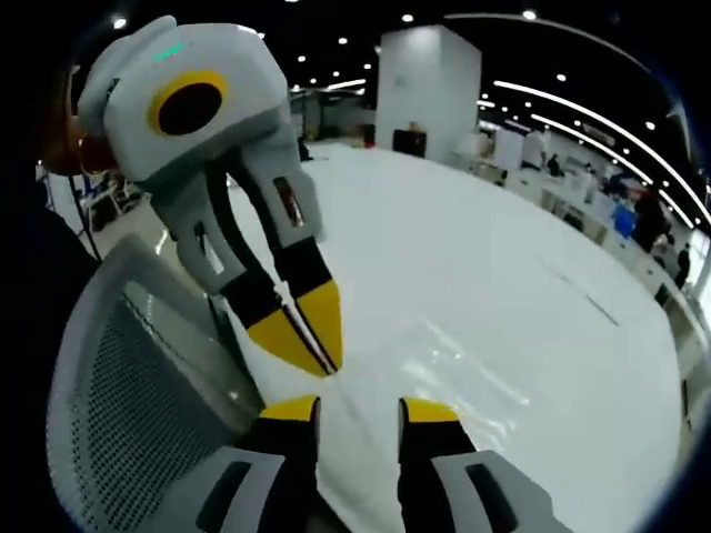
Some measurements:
Question: Estimate how far from the lens the point at [542, 320] is. Roughly is fine.
Answer: Measured from the camera, the point at [542, 320] is 28 centimeters away.

Question: Quick one: depth of the point at [323, 420]? Roughly is fine.
Answer: Relative to the camera, the point at [323, 420] sits at a depth of 18 centimeters.

Question: Distance of the point at [418, 117] from the lens? Roughly is fine.
Answer: The range from the camera to the point at [418, 117] is 199 centimeters.

